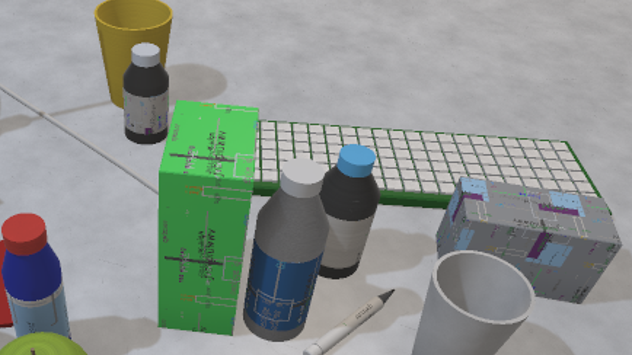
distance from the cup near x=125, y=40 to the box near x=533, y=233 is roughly 46.1 centimeters
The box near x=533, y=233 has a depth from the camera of 59.7 centimeters.
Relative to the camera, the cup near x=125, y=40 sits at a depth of 71.3 centimeters.
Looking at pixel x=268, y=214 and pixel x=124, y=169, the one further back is pixel x=124, y=169.
